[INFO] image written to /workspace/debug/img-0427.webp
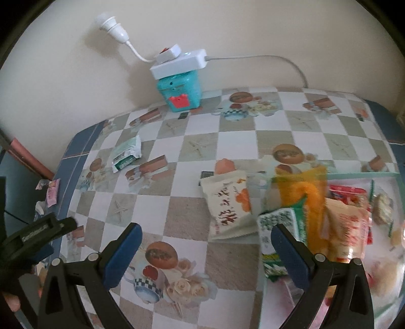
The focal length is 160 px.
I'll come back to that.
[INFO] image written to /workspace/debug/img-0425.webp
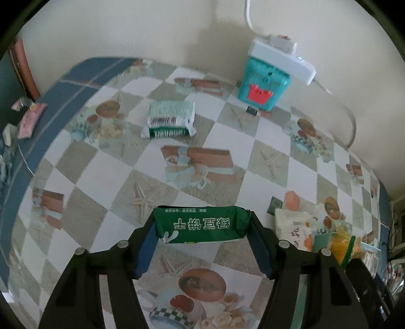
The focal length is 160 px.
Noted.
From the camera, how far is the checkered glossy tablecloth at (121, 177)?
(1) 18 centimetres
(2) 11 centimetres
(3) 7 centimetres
1
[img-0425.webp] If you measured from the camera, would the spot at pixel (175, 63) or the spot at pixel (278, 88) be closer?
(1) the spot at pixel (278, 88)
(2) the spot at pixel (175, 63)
1
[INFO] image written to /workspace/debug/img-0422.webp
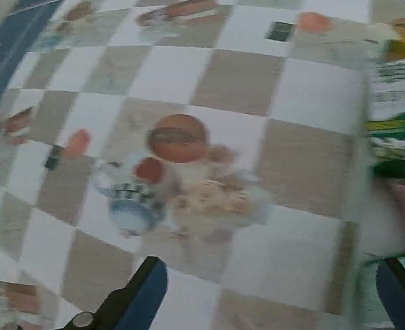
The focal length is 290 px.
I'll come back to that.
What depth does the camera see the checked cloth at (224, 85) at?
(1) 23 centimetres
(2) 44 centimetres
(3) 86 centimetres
1
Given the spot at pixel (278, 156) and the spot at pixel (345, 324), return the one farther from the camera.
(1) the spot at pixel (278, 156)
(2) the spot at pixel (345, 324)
1
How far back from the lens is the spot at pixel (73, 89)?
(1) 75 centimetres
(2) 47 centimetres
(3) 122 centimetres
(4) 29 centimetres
4
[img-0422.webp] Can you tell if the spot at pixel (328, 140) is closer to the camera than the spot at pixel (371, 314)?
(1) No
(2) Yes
1
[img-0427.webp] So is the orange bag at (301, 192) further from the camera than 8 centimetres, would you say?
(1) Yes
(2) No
1
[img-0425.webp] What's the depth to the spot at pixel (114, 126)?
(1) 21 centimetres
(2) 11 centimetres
1
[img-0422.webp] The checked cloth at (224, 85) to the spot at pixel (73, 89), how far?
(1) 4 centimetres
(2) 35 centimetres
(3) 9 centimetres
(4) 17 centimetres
4
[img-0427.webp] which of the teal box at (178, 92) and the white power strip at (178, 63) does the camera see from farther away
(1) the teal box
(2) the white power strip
1
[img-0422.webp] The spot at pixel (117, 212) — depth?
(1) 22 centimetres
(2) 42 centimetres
1
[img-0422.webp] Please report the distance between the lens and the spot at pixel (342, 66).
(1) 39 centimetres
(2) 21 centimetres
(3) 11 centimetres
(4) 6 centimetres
2
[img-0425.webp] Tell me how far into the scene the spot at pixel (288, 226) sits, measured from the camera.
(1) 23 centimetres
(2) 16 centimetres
2
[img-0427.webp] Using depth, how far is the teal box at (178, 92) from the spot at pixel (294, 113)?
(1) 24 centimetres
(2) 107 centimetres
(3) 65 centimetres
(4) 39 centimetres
1
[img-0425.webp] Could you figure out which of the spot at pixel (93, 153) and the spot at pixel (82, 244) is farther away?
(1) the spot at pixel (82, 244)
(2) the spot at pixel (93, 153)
2
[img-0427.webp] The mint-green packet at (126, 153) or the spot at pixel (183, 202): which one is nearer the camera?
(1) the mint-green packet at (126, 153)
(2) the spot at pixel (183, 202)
2
